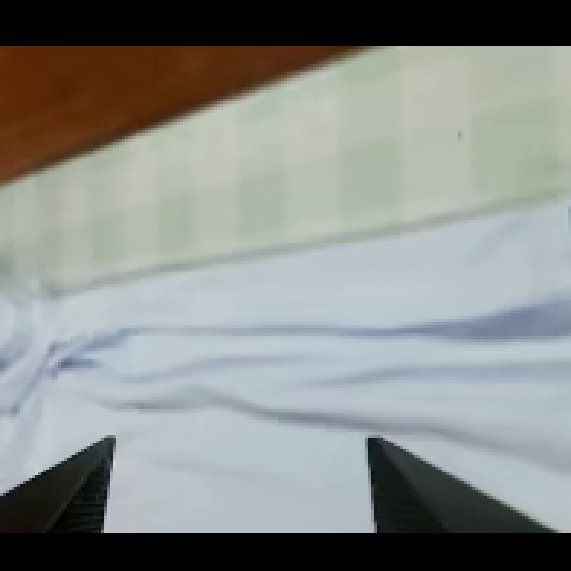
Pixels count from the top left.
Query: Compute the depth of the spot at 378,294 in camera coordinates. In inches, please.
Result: 14.4 inches.
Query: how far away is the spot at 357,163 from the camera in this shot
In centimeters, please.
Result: 37.7 centimeters.
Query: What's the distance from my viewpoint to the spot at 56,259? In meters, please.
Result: 0.546 meters.
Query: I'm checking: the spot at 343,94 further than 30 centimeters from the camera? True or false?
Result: True.
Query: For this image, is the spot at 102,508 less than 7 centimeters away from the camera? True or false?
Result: False.
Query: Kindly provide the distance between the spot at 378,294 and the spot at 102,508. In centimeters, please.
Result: 22.0 centimeters.
